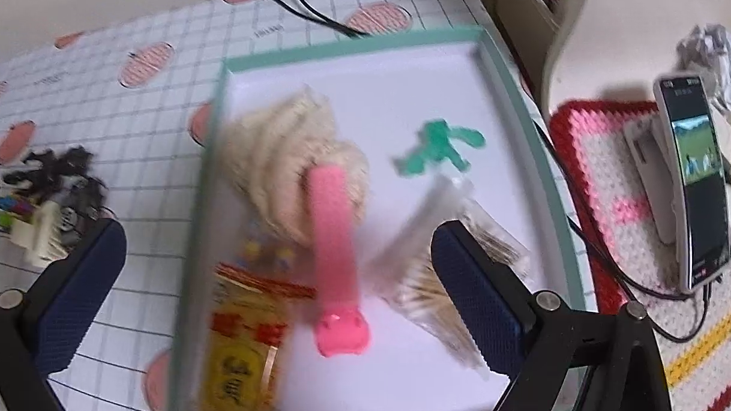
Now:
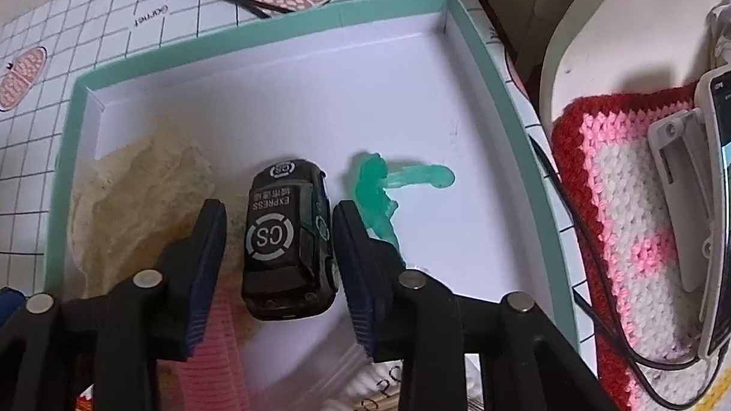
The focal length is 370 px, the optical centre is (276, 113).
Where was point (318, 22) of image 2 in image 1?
[395, 42]
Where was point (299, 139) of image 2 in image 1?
[385, 112]
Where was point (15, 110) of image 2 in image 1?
[143, 87]
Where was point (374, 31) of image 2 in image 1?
[434, 52]
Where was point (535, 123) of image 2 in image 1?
[538, 115]
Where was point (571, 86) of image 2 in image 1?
[562, 91]
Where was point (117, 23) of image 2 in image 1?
[240, 33]
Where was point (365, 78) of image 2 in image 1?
[427, 80]
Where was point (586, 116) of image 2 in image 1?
[573, 111]
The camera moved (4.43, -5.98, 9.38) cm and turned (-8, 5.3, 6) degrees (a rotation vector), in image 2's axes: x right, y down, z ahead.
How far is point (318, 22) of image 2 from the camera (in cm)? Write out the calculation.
In image 1: (395, 42)
Lens distortion: too large to triangulate
Depth by eye ≈ 19.3 cm
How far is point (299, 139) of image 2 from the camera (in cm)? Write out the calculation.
In image 1: (385, 112)
Lens distortion: small
Without the rotation = (385, 112) rotated by (8, -5.3, -6) degrees = (346, 51)
Parallax in y = 51 - 139 = -88 px
Pixels from centre = 51 - 113 = -62 px
Depth = (focal length × move down - pixels from centre × move ahead) / parallax = (370 × (-5.98) - (-62) × 9.38) / (-88) = (-2212.6 - (-581.56)) / (-88) = -1631.04 / (-88) = 18.5 cm
